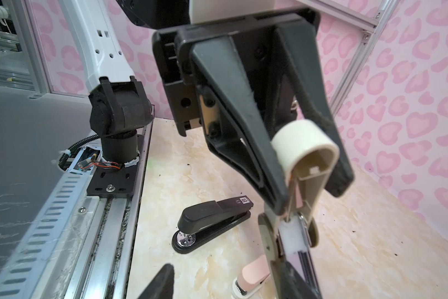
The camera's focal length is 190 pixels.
**Question:** Which is horizontally closer to the image's left edge, the black stapler located at x=211, y=222 or the small cream stapler located at x=304, y=144? Return JSON.
**Answer:** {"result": "the black stapler"}

**Question:** Ranked by vertical place in the image, with rank 1 nearest the top edge, which of the small pink stapler located at x=251, y=277 or the black stapler located at x=211, y=222 has the lower-numbered rank? Return JSON.
**Answer:** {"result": "the black stapler"}

**Question:** If this photo were flipped top-to-bottom, would the small cream stapler located at x=304, y=144 be to the right or left of the black stapler located at x=211, y=222? Return JSON.
**Answer:** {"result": "right"}

**Question:** Relative to the small cream stapler located at x=304, y=144, does the small pink stapler located at x=251, y=277 belong to the background or the foreground of the shot? Return JSON.
**Answer:** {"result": "the background"}

